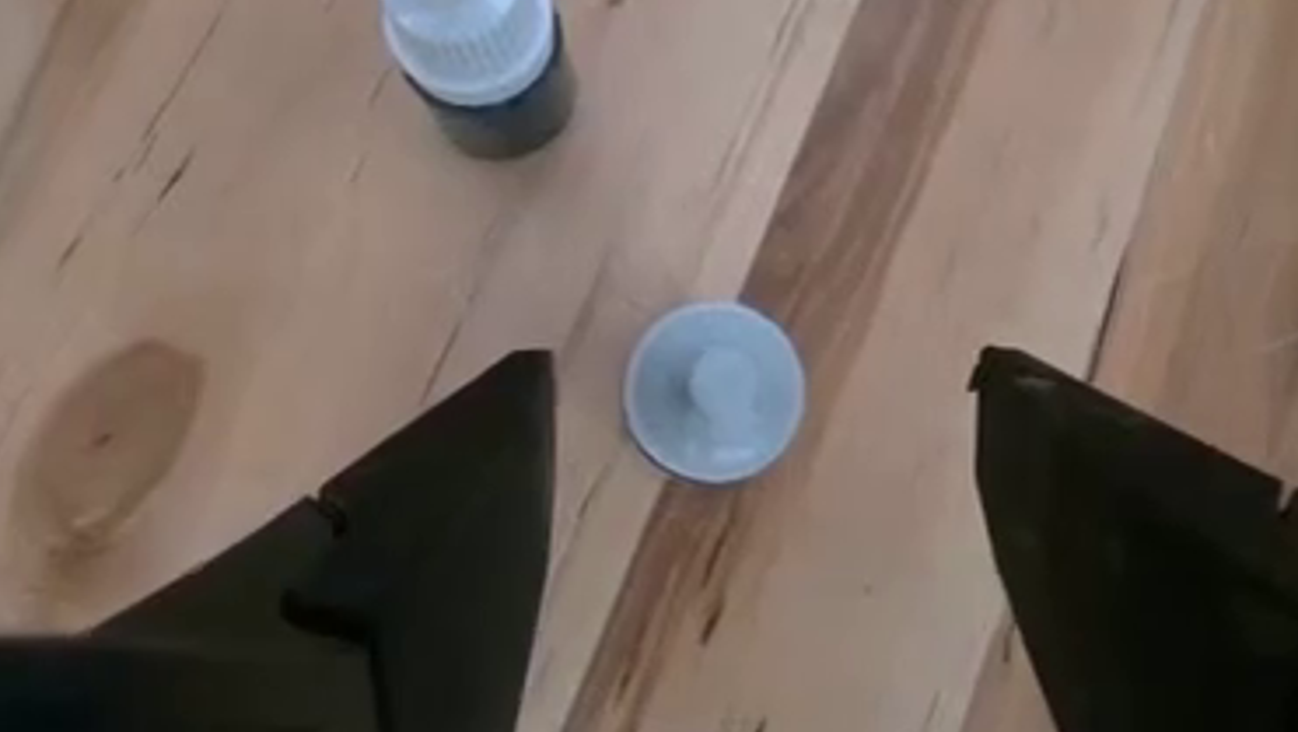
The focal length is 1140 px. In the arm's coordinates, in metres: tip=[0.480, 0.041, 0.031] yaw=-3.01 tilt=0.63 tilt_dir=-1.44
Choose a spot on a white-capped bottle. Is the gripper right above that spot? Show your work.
White-capped bottle: pixel (715, 394)
Spot straight below the gripper: (778, 391)
Offset right in the image ≈ -0.006 m
Offset up in the image ≈ -0.001 m
Image right, in the arm's axes = (cos(yaw), sin(yaw)) = (cos(-3.01), sin(-3.01)) = (-0.991, -0.131)
Image up, in the arm's axes = (-sin(yaw), cos(yaw)) = (0.131, -0.991)
Move = offset right · image right + offset up · image up = -0.006 · (-0.991, -0.131) + (-0.001) · (0.131, -0.991) = (0.006, 0.002) m
New position = tip + move = (0.480, 0.041) + (0.006, 0.002) = (0.486, 0.043) m
Length of the move = √(0.006² + 0.002²) = 0.006 m
Lined up (within 0.02 m)? 0.006 < 0.02, so yes
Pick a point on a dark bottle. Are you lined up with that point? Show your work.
Dark bottle: pixel (477, 22)
Spot straight below the gripper: (778, 391)
Offset right in the image ≈ -0.029 m
Offset up in the image ≈ 0.034 m
Image right, in the arm's axes = (cos(yaw), sin(yaw)) = (cos(-3.01), sin(-3.01)) = (-0.991, -0.131)
Image up, in the arm's axes = (-sin(yaw), cos(yaw)) = (0.131, -0.991)
Move = offset right · image right + offset up · image up = -0.029 · (-0.991, -0.131) + 0.034 · (0.131, -0.991) = (0.033, -0.030) m
New position = tip + move = (0.480, 0.041) + (0.033, -0.030) = (0.513, 0.011) m
Length of the move = √(0.033² + (-0.030)²) = 0.045 m
Lined up (within 0.02 m)? 0.045 ≥ 0.02, so no
